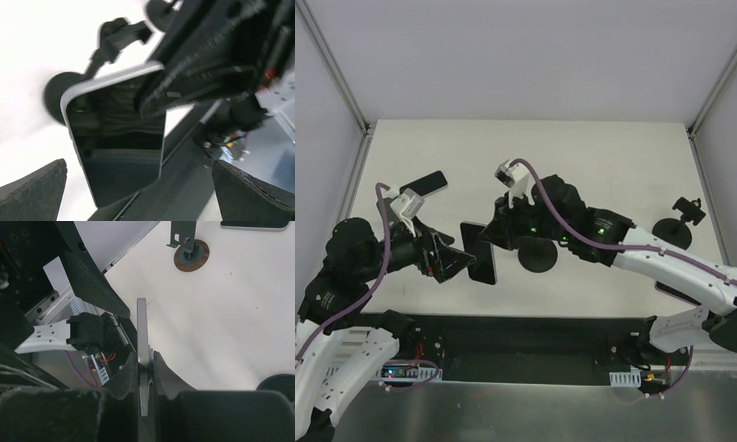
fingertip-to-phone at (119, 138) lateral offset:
Left by 1.5 centimeters.
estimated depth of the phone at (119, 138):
18.5 centimeters.
